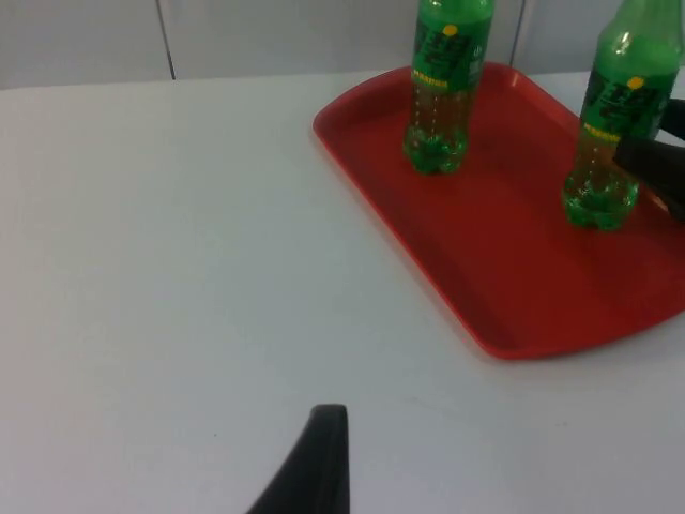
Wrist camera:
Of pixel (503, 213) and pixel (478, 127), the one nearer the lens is pixel (503, 213).
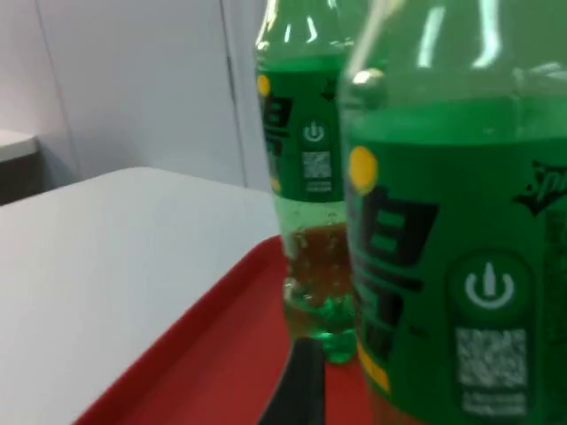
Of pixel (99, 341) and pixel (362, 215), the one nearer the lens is pixel (362, 215).
